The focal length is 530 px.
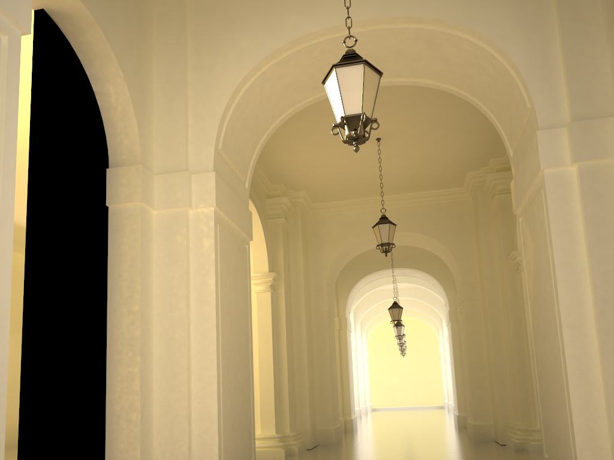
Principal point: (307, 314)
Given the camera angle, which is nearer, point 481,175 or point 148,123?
point 148,123

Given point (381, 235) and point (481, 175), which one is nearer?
point (381, 235)

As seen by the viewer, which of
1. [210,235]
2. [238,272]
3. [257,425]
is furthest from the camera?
[257,425]

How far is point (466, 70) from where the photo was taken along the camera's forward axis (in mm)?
6524

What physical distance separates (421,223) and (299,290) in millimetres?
3816

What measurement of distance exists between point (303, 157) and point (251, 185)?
4.37 feet

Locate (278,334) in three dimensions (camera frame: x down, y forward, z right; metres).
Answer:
(0.50, 12.70, -0.69)

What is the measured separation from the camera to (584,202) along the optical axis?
5216mm

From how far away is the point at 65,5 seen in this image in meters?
4.99

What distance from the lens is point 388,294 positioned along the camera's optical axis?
2771 cm

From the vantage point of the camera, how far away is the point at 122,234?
5821mm

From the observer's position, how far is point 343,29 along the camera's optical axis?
20.3ft

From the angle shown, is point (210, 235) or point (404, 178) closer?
point (210, 235)

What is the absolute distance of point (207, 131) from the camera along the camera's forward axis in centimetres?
624

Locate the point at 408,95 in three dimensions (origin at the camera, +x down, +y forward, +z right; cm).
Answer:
(-392, 942, 181)

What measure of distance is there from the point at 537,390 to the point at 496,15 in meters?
4.32

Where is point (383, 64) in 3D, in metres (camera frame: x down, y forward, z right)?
(-3.27, 6.90, 1.01)

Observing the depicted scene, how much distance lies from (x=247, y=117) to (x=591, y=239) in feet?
14.2

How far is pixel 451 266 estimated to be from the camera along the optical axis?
1483cm

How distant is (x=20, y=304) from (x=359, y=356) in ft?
61.2

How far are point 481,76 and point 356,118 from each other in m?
3.15

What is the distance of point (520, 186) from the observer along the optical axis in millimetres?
6337

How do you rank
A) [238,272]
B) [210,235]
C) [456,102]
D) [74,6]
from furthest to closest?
[456,102] → [238,272] → [210,235] → [74,6]
